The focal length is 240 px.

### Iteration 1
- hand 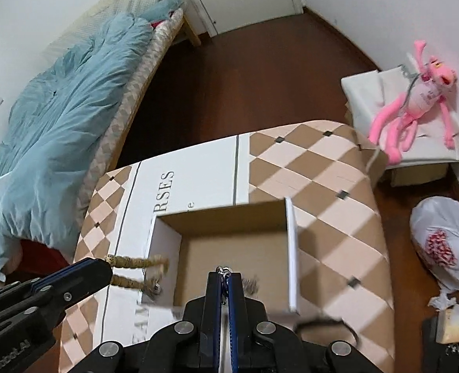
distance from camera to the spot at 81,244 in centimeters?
45.1 centimetres
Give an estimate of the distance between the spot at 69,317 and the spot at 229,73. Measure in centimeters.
155.7 centimetres

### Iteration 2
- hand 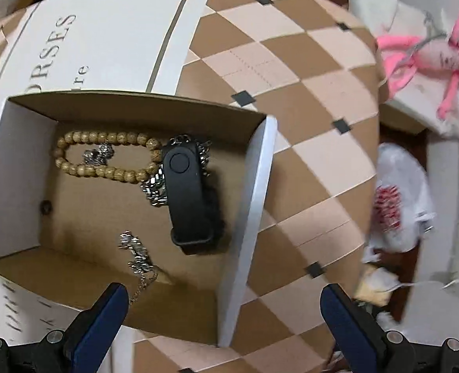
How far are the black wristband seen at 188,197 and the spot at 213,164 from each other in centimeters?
5.8 centimetres
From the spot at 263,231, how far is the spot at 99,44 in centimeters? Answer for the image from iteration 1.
183.1 centimetres
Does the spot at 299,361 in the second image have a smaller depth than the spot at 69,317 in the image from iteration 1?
yes
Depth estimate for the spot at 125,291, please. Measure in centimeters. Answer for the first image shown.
34.8 centimetres
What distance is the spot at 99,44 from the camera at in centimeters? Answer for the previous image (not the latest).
136.7 centimetres
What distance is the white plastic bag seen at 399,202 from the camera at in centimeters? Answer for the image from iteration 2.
46.1 centimetres
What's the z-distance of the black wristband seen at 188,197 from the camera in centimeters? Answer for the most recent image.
12.5 centimetres
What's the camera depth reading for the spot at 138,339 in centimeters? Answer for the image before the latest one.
29.3 centimetres
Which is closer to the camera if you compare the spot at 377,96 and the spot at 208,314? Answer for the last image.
the spot at 208,314
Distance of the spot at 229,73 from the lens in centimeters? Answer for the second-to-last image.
149.6 centimetres
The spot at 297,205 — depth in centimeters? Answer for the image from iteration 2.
18.1 centimetres
